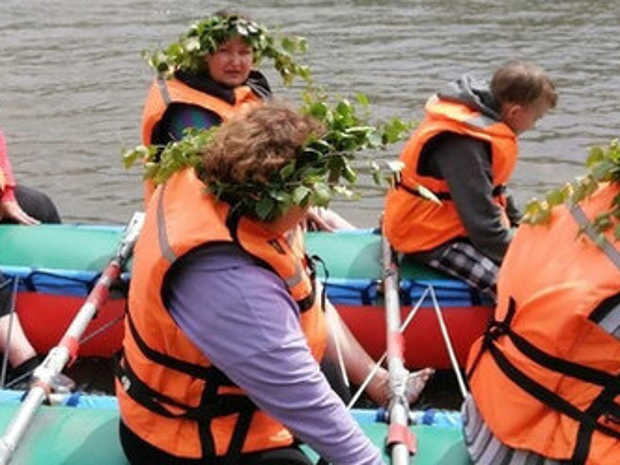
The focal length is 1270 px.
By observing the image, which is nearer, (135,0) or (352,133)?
(352,133)

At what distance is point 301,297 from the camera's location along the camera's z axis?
433 cm

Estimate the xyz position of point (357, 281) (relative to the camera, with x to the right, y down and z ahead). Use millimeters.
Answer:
(229, 235, 6183)

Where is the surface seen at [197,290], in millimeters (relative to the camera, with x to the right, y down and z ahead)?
(-320, 163, 3584)

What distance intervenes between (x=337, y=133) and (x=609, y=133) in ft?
24.0

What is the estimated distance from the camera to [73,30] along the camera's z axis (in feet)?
44.8

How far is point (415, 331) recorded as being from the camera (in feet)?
20.0

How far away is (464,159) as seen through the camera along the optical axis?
5752 mm

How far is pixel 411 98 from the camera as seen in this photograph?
38.1 ft

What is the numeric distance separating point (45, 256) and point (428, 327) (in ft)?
6.36

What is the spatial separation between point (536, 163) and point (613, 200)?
20.6 ft

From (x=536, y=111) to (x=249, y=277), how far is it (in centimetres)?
252

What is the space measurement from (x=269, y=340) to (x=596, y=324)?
90cm

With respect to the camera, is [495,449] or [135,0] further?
[135,0]

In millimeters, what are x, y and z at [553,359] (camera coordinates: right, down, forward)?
(694, 362, 3662)

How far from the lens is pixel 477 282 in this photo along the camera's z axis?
19.6 feet

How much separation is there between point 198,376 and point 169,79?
2765 millimetres

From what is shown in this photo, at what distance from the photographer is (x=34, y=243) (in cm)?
642

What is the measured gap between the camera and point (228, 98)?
20.5 ft

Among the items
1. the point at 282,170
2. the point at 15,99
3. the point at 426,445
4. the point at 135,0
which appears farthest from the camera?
the point at 135,0

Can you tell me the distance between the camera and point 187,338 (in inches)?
147

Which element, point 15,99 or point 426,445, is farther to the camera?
point 15,99

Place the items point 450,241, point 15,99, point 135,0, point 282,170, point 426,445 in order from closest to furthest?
point 282,170 < point 426,445 < point 450,241 < point 15,99 < point 135,0
